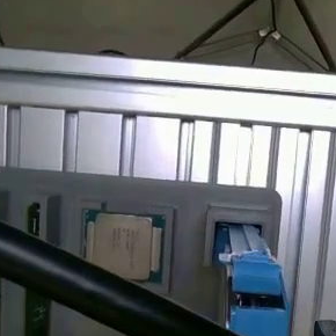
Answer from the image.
Between the small square chip at x=126, y=245 and the disk at x=257, y=299, the greater distance from the camera belongs to the small square chip.
The disk at x=257, y=299 lies at a distance from the spot at x=294, y=209 of about 16.3 centimeters.
Of the spot at x=239, y=8 and the spot at x=21, y=321, the one in front from the camera's view is the spot at x=21, y=321.
Along the camera's viewing axis, the spot at x=40, y=332 is 30.9 centimeters out.
Measured from the camera, the closer of the spot at x=275, y=275 and the spot at x=294, y=209 is the spot at x=275, y=275.
From the viewpoint of this photo, the spot at x=32, y=322 is 30.3 centimeters away.
The spot at x=98, y=20 is at a depth of 117.6 centimeters.
Taking depth into account, the spot at x=98, y=20 and the spot at x=21, y=321 are 99.3 centimeters apart.
